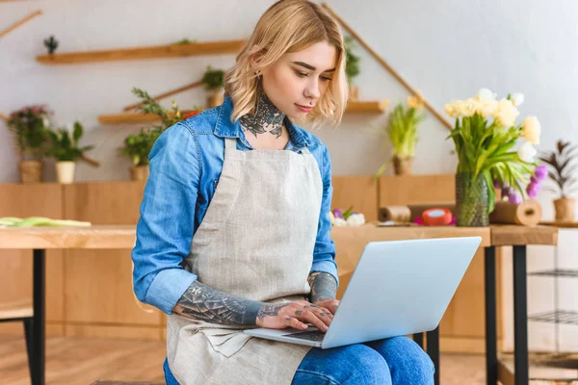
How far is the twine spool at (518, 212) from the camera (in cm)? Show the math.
Endpoints: (490, 214), (541, 217)
Physical span: about 20.5 cm
Span in pixels = sqrt((541 - 490)^2 + (217 - 214)^2) = 51 px
Focal length: about 670 px
Depth = focal length * physical span / span in pixels = 670 * 20.5 / 51 = 269.3 cm
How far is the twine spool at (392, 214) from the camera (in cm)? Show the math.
Endpoints: (378, 214), (411, 214)
Physical span: about 16.0 cm
Span in pixels = 411 - 378 = 33 px
Depth = focal length * physical span / span in pixels = 670 * 16.0 / 33 = 324.8 cm
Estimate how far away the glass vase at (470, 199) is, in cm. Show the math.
Endpoints: (470, 173), (470, 227)
Physical span: about 21.5 cm
Span in pixels = 227 - 173 = 54 px
Depth = focal length * physical span / span in pixels = 670 * 21.5 / 54 = 266.8 cm
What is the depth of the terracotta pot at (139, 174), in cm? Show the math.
Endpoints: (129, 172), (148, 172)
Physical span: about 13.7 cm
Span in pixels = 148 - 129 = 19 px
Depth = focal length * physical span / span in pixels = 670 * 13.7 / 19 = 483.1 cm
